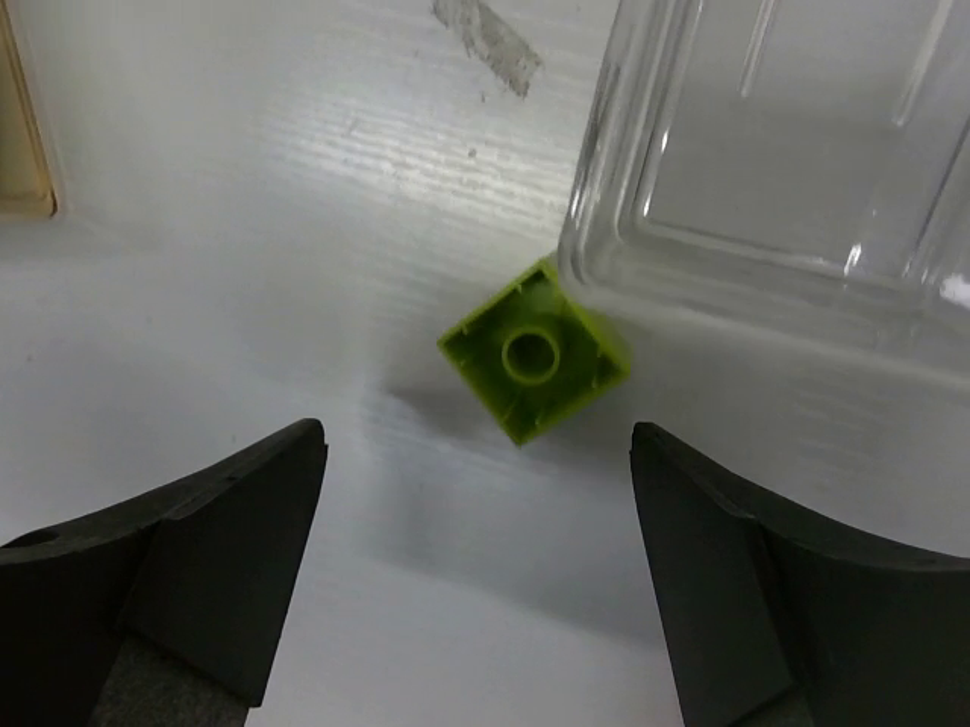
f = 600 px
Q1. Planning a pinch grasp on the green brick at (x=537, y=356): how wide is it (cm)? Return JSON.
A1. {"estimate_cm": 3.2}

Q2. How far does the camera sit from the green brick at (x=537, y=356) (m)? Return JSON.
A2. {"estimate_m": 0.136}

